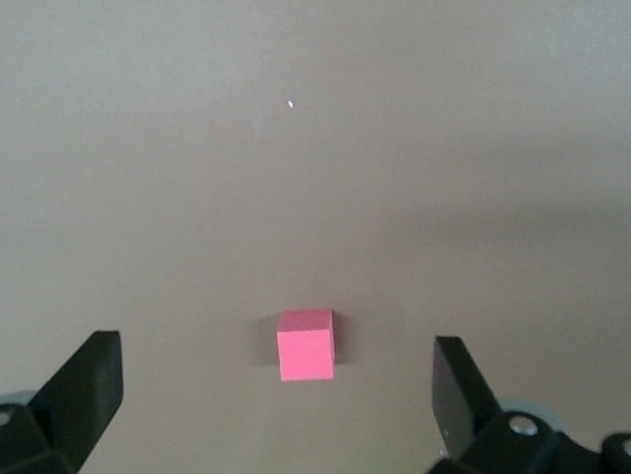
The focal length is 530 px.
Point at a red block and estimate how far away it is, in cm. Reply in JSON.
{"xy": [307, 346], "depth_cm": 60.0}
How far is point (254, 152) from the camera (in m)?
0.628
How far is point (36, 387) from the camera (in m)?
0.684
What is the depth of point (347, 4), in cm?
60.0
